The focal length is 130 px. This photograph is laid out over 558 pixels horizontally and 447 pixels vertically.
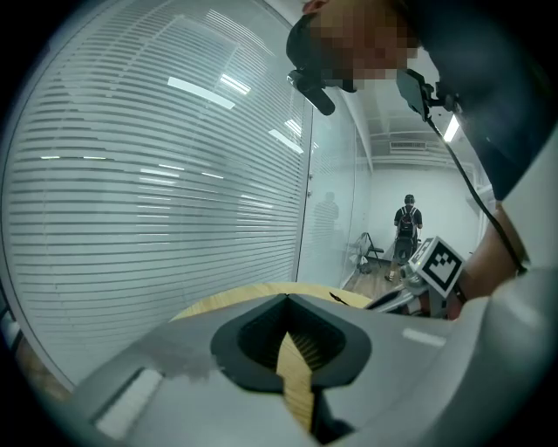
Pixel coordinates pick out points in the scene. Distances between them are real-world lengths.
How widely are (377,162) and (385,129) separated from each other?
95.4cm

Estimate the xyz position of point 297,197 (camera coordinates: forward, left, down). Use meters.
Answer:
(0.682, -0.090, -0.143)

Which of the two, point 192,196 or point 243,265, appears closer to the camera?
point 192,196

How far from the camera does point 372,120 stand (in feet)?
7.474

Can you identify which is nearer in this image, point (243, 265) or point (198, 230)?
point (198, 230)

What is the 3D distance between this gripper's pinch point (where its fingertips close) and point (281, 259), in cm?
54.7

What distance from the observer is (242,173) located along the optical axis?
43.1 centimetres

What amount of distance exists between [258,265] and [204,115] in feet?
1.887

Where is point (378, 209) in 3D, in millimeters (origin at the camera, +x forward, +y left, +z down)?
(3014, -2606, -416)

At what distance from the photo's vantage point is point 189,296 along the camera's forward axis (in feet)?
1.105

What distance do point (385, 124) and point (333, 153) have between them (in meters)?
3.011

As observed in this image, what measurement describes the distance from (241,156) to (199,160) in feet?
0.484

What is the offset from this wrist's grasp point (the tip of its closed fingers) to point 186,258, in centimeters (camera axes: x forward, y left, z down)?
(22.0, 28.4, 4.6)

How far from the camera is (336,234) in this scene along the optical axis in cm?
120.1

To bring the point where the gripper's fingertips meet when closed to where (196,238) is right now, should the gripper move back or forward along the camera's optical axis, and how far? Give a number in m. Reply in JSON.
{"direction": "forward", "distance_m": 0.239}

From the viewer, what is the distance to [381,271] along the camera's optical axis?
98.50 inches

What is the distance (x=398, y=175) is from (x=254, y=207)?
412.2 centimetres

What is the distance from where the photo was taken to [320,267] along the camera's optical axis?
100.5 cm

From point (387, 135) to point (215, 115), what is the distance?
4.119 meters

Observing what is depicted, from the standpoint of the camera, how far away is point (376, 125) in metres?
2.337

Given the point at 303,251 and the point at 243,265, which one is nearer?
the point at 243,265

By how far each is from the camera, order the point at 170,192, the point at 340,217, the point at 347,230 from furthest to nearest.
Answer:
the point at 347,230 → the point at 340,217 → the point at 170,192

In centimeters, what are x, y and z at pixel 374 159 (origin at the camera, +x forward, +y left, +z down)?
(293.9, -256.7, -179.4)

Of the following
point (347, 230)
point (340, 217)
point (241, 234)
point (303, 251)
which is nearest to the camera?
point (241, 234)

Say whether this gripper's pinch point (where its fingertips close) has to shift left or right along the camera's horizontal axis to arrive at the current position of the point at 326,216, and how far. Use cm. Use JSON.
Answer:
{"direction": "right", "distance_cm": 33.9}

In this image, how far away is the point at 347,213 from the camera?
4.596 feet

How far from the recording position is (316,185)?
0.794m
